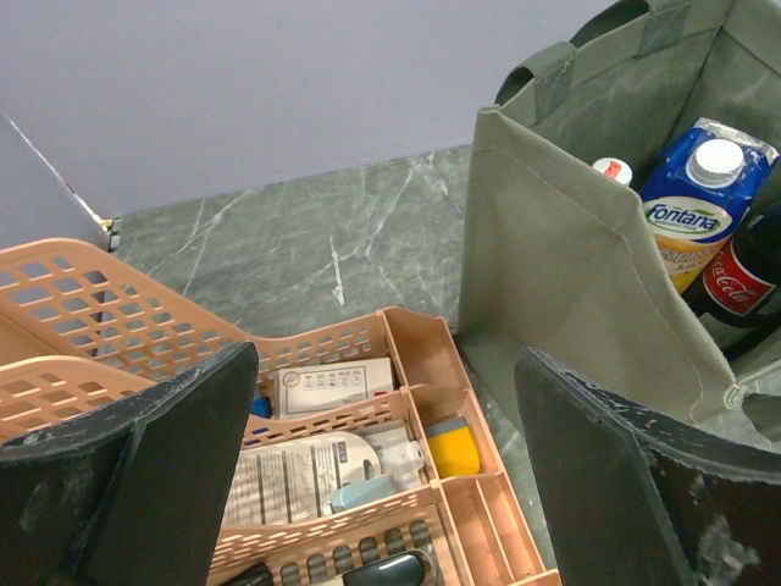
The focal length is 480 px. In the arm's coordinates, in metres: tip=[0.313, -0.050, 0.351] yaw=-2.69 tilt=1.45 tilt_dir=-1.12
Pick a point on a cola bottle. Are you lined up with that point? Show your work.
Cola bottle: pixel (736, 283)
Going straight down, the gripper lands at: (415, 523)
Error right in the image ≈ 0.257 m
Error up in the image ≈ 0.148 m
Image right, in the arm's axes = (cos(yaw), sin(yaw)) = (cos(-2.69), sin(-2.69)) = (-0.900, -0.436)
Image up, in the arm's axes = (-sin(yaw), cos(yaw)) = (0.436, -0.900)
Move = error right × image right + error up × image up = 0.257 × (-0.900, -0.436) + 0.148 × (0.436, -0.900) = (-0.167, -0.245) m
Target = tip + move = (0.313, -0.050) + (-0.167, -0.245) = (0.146, -0.295) m
Distance to move = √((-0.167)² + (-0.245)²) = 0.297 m
Lined up (within 0.02 m)? 0.297 ≥ 0.02, so no
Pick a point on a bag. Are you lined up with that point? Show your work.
Bag: pixel (574, 281)
Going straight down, the gripper lands at: (415, 523)
Error right in the image ≈ 0.109 m
Error up in the image ≈ 0.112 m
Image right, in the arm's axes = (cos(yaw), sin(yaw)) = (cos(-2.69), sin(-2.69)) = (-0.900, -0.436)
Image up, in the arm's axes = (-sin(yaw), cos(yaw)) = (0.436, -0.900)
Move = error right × image right + error up × image up = 0.109 × (-0.900, -0.436) + 0.112 × (0.436, -0.900) = (-0.049, -0.148) m
Target = tip + move = (0.313, -0.050) + (-0.049, -0.148) = (0.264, -0.198) m
Distance to move = √((-0.049)² + (-0.148)²) = 0.156 m
Lined up (within 0.02 m)? 0.156 ≥ 0.02, so no
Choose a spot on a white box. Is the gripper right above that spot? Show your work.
White box: pixel (332, 387)
Going straight down, the gripper lands at: (415, 523)
Error right in the image ≈ -0.077 m
Error up in the image ≈ 0.115 m
Image right, in the arm's axes = (cos(yaw), sin(yaw)) = (cos(-2.69), sin(-2.69)) = (-0.900, -0.436)
Image up, in the arm's axes = (-sin(yaw), cos(yaw)) = (0.436, -0.900)
Move = error right × image right + error up × image up = -0.077 × (-0.900, -0.436) + 0.115 × (0.436, -0.900) = (0.119, -0.070) m
Target = tip + move = (0.313, -0.050) + (0.119, -0.070) = (0.432, -0.120) m
Distance to move = √(0.119² + (-0.070)²) = 0.138 m
Lined up (within 0.02 m)? 0.138 ≥ 0.02, so no
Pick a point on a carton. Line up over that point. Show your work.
Carton: pixel (698, 202)
Going straight down, the gripper lands at: (415, 523)
Error right in the image ≈ 0.213 m
Error up in the image ≈ 0.181 m
Image right, in the arm's axes = (cos(yaw), sin(yaw)) = (cos(-2.69), sin(-2.69)) = (-0.900, -0.436)
Image up, in the arm's axes = (-sin(yaw), cos(yaw)) = (0.436, -0.900)
Move = error right × image right + error up × image up = 0.213 × (-0.900, -0.436) + 0.181 × (0.436, -0.900) = (-0.113, -0.256) m
Target = tip + move = (0.313, -0.050) + (-0.113, -0.256) = (0.200, -0.306) m
Distance to move = √((-0.113)² + (-0.256)²) = 0.280 m
Already lined up (within 0.02 m)? 0.280 ≥ 0.02, so no
